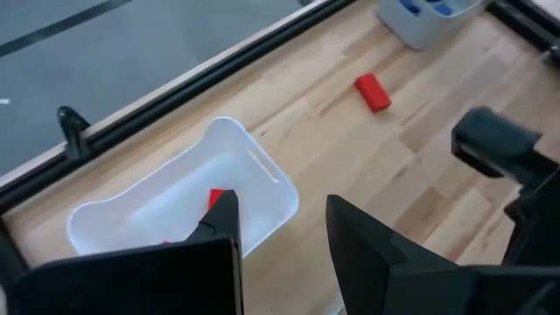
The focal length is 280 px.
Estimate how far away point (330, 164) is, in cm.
39.6
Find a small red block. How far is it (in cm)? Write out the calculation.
Location: (368, 86)
Endpoints: (361, 75), (383, 109)
Size in pixels = sqrt((383 - 361)^2 + (109 - 75)^2) = 40 px
Real size ≈ 6.4 cm
Depth = focal length * real size / size in pixels = 280 * 6.4 / 40 = 44.8 cm
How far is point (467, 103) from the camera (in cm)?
46.6
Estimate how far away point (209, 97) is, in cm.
41.4
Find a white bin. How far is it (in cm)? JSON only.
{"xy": [150, 215], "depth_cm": 34.4}
